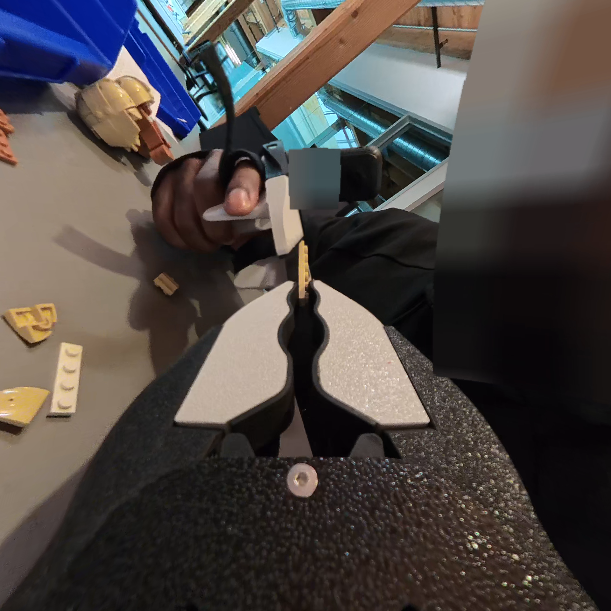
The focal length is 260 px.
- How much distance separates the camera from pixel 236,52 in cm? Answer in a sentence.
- The estimated depth of pixel 236,52 from the camera is 481.2 centimeters.
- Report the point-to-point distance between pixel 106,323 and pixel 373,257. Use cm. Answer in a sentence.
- The distance of pixel 106,323 from pixel 373,257 is about 32.1 centimeters.
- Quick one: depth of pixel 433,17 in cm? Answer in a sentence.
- The photo places pixel 433,17 at a depth of 252.7 centimeters.
